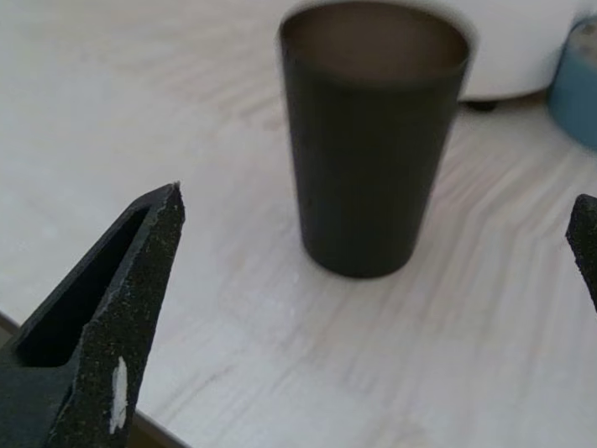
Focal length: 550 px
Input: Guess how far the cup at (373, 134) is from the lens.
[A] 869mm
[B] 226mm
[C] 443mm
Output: [B] 226mm
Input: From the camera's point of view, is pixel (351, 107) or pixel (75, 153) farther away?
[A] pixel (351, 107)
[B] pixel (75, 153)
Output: [B] pixel (75, 153)
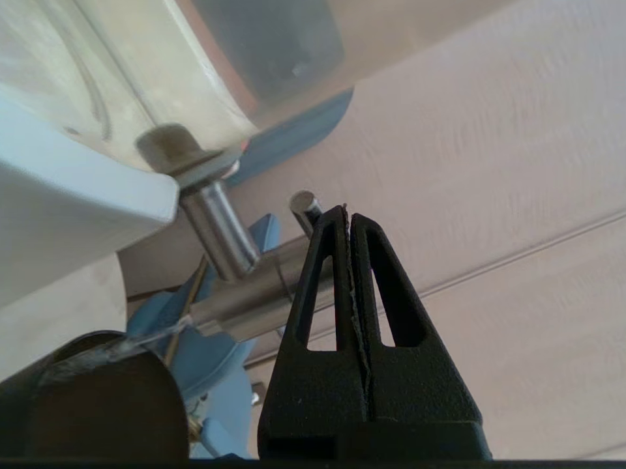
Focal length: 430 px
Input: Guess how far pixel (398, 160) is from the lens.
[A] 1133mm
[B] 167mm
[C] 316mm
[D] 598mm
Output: [A] 1133mm
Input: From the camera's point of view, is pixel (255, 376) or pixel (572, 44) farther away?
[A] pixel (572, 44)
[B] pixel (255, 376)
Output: [B] pixel (255, 376)
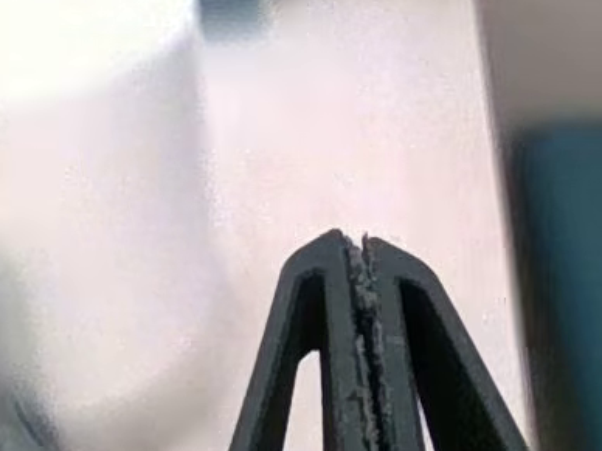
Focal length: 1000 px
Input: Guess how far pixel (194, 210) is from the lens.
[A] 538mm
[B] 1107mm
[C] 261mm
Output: [A] 538mm
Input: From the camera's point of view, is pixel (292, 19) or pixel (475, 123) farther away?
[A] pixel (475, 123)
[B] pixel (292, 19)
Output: [B] pixel (292, 19)
